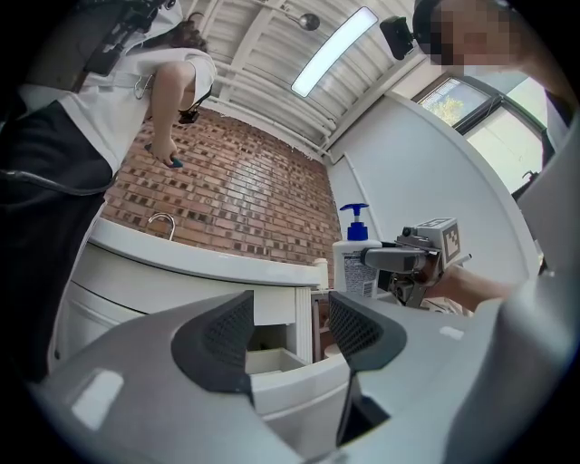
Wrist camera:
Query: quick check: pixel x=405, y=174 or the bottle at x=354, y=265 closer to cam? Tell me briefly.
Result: the bottle at x=354, y=265
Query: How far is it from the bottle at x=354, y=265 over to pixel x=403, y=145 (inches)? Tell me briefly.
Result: Looks like 67.1 inches.
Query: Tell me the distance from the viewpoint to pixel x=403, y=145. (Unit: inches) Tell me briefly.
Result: Close to 41.6 inches.
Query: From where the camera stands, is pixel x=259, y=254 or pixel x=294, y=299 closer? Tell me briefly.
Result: Pixel x=294, y=299, by the look of it.
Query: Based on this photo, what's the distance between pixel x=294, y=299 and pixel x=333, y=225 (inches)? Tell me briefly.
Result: Roughly 48.9 inches.
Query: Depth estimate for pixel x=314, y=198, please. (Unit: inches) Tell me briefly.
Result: Close to 57.7 inches.
